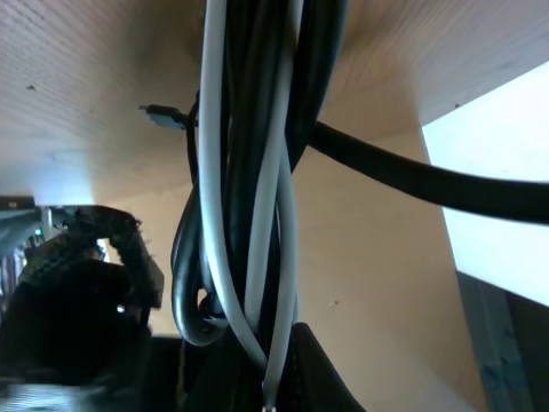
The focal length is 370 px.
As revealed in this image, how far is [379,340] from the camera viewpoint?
91.3cm

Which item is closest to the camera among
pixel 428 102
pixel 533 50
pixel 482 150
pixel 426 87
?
pixel 533 50

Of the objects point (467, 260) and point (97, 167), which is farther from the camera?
point (467, 260)

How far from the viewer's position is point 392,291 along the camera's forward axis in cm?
91.1

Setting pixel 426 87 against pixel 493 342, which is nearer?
pixel 426 87

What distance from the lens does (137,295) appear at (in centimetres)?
18.4

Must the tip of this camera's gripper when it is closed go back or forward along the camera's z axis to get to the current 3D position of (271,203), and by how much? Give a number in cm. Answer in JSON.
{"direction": "back", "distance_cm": 1.7}

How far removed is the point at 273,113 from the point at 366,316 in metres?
0.912

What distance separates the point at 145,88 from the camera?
9.89 inches

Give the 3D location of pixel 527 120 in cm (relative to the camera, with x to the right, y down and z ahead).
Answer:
(36.3, -12.2, 53.6)

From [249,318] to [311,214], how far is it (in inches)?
33.14

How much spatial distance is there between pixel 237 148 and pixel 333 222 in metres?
0.854

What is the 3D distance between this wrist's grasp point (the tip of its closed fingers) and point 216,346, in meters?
0.023

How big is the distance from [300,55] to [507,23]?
0.281 meters

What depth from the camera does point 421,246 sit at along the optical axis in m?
0.910

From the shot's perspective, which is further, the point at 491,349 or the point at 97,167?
the point at 491,349

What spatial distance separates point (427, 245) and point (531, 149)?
0.407 metres

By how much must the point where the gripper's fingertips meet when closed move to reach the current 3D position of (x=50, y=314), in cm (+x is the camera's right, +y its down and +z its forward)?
(-10.1, 1.7, 7.5)

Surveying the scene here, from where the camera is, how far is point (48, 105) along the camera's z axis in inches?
9.60

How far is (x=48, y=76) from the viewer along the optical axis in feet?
0.659

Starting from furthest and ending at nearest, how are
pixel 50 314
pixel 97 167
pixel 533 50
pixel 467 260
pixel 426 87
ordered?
1. pixel 467 260
2. pixel 97 167
3. pixel 426 87
4. pixel 533 50
5. pixel 50 314

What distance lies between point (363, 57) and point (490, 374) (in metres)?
0.937

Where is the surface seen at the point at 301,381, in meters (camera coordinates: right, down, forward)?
(0.005, 0.030, 0.064)

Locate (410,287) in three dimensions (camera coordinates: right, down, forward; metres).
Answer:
(0.329, 0.199, 0.910)

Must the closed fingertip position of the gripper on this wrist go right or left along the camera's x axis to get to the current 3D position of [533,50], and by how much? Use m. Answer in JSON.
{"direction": "right", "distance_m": 0.272}

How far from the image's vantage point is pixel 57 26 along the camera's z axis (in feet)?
0.517

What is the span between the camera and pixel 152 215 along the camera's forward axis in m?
0.868
